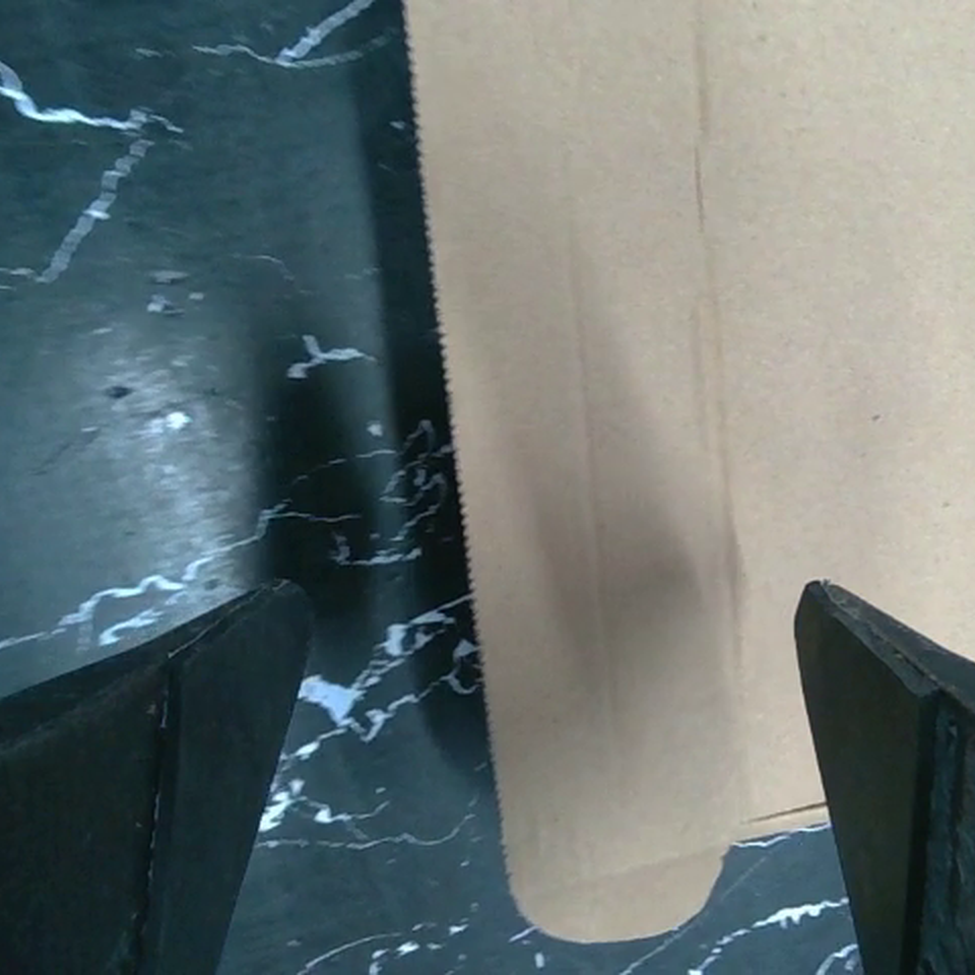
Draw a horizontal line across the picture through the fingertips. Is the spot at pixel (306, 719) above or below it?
below
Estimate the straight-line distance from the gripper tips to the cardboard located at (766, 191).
86 millimeters
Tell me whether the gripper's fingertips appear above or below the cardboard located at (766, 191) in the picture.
below
